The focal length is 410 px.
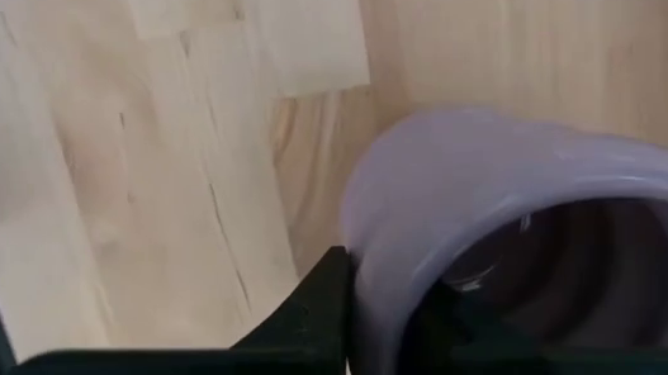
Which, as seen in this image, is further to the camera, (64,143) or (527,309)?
(64,143)

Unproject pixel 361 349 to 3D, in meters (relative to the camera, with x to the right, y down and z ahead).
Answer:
(0.005, 0.032, 0.081)

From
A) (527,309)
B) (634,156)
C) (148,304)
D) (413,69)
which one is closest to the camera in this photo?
(634,156)

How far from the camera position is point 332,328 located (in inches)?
2.53

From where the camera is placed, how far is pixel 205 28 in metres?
0.167

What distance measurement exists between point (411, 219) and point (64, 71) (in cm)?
16.7

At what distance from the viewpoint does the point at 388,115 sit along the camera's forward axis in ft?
0.566

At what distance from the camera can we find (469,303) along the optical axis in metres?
0.074

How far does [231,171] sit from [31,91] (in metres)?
0.092

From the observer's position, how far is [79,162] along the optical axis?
180 millimetres

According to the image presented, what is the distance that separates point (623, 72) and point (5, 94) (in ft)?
0.842

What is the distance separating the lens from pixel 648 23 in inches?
6.39

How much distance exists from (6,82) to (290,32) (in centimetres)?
12.4

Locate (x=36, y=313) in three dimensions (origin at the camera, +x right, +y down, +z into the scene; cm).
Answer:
(-14.4, 6.1, 19.6)

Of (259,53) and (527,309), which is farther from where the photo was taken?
(259,53)

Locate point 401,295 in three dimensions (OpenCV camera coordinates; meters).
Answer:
(0.012, 0.020, 0.075)

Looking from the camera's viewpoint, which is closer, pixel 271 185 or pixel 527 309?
pixel 527 309

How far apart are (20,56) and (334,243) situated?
15.5cm

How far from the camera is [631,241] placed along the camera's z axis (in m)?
0.115

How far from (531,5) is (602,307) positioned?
0.113 m

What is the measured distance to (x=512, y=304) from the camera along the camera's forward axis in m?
0.137

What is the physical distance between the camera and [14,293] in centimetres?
19.4

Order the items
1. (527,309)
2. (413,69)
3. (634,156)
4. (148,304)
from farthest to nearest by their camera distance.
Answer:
(148,304), (413,69), (527,309), (634,156)
